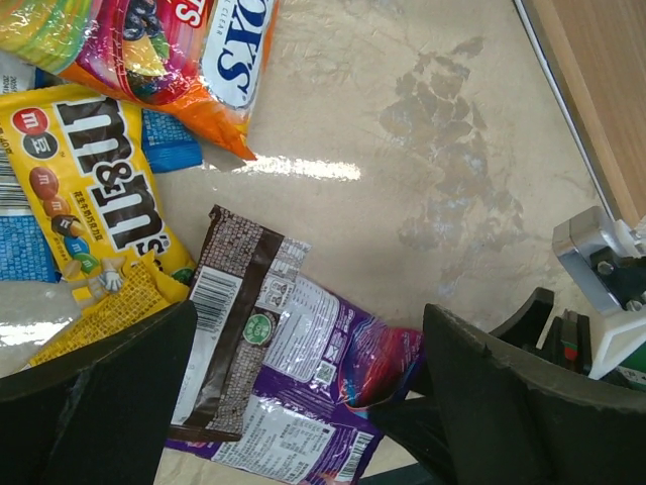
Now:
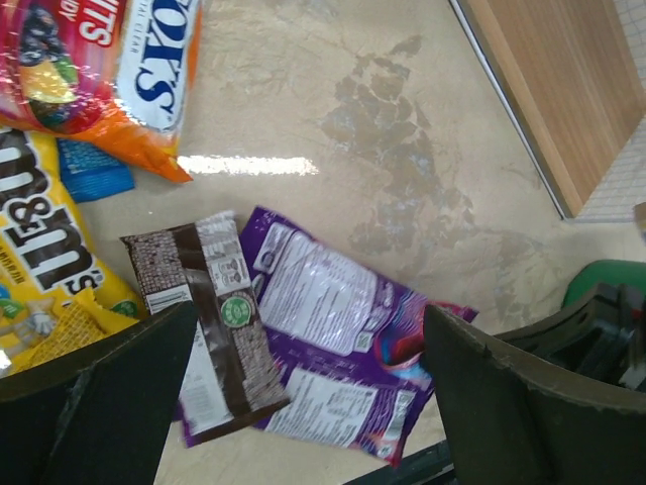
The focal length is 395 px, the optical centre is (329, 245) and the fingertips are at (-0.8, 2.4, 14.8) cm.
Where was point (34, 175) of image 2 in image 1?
[120, 142]
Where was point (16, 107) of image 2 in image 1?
[116, 77]
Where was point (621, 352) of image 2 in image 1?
out of view
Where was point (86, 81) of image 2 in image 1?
[176, 57]
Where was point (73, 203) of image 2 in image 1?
[150, 171]
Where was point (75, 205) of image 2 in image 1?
[151, 173]
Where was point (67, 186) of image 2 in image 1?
[146, 155]
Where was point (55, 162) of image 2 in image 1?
[139, 131]
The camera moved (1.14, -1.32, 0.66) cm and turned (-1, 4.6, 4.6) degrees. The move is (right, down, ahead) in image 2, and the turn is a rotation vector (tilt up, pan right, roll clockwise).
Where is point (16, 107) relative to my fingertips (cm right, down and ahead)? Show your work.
Same point in image 1: (116, 77)
Lens distortion: small
Corrected for the turn = (116, 77) rotated by (1, -4.6, -4.6) degrees = (57, 80)
Parallax in x = 57 - 16 = 41 px
Pixels from centre = 57 - 329 = -272 px
Depth = (focal length · move right - pixels from centre · move ahead) / parallax = (395 · 1.14 - (-272) · 0.66) / 41 = (450.3 - (-179.52)) / 41 = 629.82 / 41 = 15.4 cm
Right of the camera ≈ -12.4 cm
Down from the camera ≈ -5.5 cm
From the fingertips = (right, down, depth) - fingertips = (-12.4, -5.5, 15.4) - (-0.8, 2.4, 14.8) = (-11.6, -7.9, 0.6) cm
If I closed now, would that point be between the fingertips? no
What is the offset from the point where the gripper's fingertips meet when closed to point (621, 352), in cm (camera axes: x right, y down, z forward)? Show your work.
Same point in image 1: out of view, so can't triangulate
Depth by eye ≈ 18.4 cm
Right of the camera ≈ 13.8 cm
Down from the camera ≈ 5.0 cm
From the fingertips = (right, down, depth) - fingertips = (13.8, 5.0, 18.4) - (-0.8, 2.4, 14.8) = (14.6, 2.6, 3.6) cm
If I closed now, would that point be between the fingertips? no
